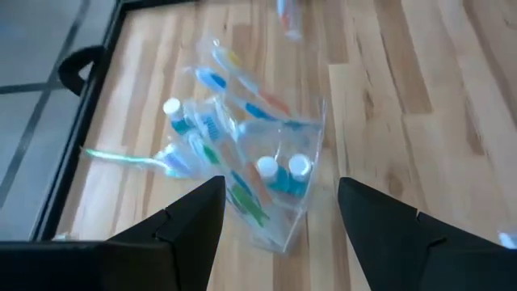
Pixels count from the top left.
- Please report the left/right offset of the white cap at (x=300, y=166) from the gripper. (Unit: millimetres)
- Right: 31 mm.
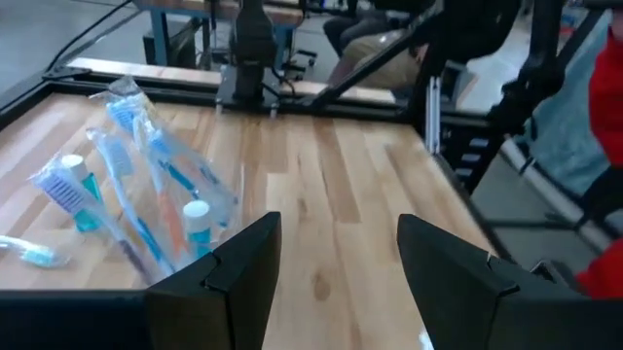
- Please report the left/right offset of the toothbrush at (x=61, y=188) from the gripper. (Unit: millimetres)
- Left: 183 mm.
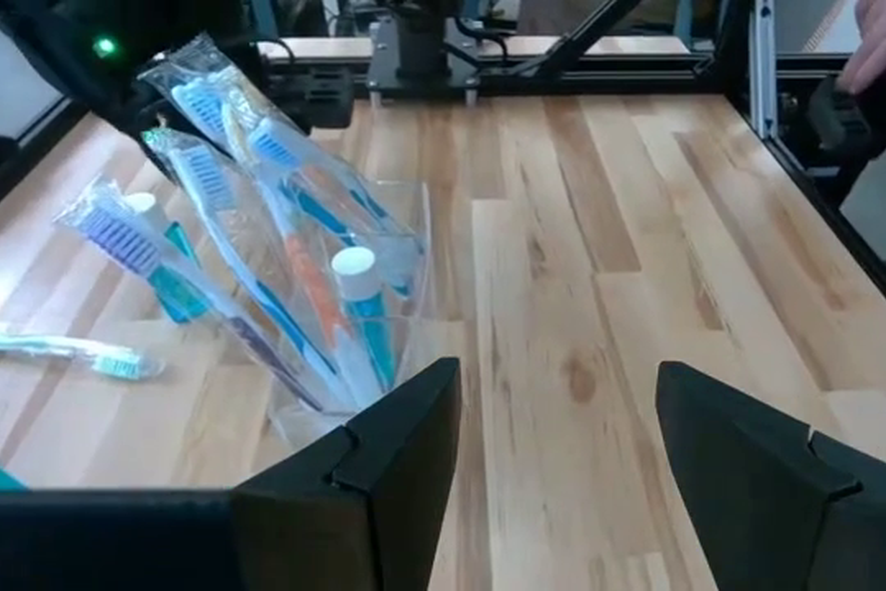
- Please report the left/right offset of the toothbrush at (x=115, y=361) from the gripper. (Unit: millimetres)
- Left: 263 mm.
